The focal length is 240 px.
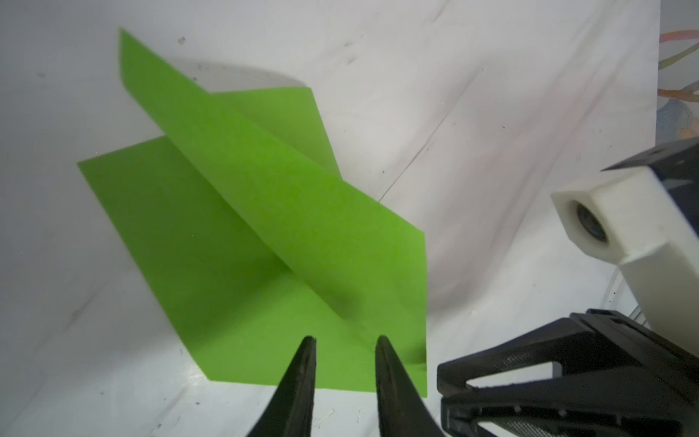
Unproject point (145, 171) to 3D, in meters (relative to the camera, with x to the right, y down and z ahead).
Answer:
(-0.079, -0.015, 0.097)

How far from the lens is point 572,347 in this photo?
0.402 feet

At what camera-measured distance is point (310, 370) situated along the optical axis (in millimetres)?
81

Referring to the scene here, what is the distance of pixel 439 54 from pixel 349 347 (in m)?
0.18

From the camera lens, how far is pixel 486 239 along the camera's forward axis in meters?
0.20

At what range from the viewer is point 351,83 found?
0.13 meters

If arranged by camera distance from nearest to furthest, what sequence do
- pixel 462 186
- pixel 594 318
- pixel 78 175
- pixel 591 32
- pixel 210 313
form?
pixel 78 175, pixel 210 313, pixel 594 318, pixel 462 186, pixel 591 32

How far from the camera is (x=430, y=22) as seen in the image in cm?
15.5

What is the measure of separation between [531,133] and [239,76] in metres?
0.24

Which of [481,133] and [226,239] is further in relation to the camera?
[481,133]

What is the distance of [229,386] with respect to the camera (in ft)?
0.39

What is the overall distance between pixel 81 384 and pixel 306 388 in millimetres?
93

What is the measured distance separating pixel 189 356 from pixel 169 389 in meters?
0.01

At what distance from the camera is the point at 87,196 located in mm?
90

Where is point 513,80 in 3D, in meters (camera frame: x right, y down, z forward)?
(0.137, -0.101, 0.200)

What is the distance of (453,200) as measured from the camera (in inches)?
7.01

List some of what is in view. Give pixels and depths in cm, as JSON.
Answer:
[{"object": "paper plane", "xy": [242, 227], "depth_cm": 11.5}]

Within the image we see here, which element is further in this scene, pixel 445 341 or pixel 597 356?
pixel 445 341
